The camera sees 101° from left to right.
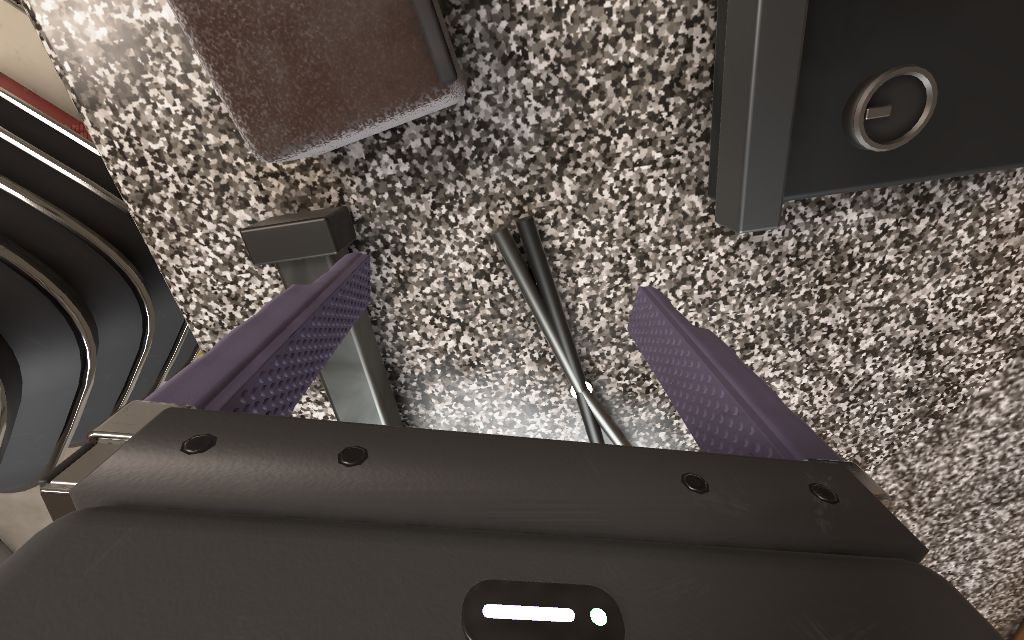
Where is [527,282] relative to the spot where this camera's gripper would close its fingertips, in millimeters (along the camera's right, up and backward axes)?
(17, 21, -172)

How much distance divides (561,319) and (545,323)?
15 mm

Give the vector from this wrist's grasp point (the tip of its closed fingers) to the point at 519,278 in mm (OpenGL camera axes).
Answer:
(10, 24, -171)

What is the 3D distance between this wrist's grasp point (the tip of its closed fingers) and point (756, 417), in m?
0.122

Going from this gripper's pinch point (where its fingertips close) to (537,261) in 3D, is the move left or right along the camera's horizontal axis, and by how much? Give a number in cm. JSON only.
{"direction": "right", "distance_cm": 2.6}

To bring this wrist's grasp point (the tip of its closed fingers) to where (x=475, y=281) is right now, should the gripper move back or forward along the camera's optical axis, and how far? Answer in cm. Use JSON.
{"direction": "forward", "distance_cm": 18.8}

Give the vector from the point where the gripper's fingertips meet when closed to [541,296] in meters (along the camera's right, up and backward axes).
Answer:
(0.031, 0.009, -0.183)

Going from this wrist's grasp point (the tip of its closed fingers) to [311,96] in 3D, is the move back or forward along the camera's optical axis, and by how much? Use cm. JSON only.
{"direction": "forward", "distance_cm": 4.3}

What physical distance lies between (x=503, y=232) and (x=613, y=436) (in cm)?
24.8

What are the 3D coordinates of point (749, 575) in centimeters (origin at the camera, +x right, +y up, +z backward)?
(3.3, -3.5, -5.8)

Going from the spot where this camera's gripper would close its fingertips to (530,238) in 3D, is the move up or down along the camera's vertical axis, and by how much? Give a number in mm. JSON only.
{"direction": "up", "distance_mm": 57}

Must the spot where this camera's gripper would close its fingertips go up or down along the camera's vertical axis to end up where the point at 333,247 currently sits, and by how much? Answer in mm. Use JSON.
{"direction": "up", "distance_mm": 43}

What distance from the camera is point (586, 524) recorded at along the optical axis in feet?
0.208

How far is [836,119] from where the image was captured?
297mm

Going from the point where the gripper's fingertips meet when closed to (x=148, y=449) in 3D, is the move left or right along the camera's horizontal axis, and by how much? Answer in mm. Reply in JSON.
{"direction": "left", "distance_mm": 52}

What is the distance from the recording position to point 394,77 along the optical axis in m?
0.247

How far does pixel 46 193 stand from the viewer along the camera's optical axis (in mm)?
499

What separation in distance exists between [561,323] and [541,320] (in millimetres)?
19

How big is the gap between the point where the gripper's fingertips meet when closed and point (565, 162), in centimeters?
19.3

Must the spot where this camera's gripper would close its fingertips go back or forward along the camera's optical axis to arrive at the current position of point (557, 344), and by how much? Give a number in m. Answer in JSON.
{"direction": "forward", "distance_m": 0.197}
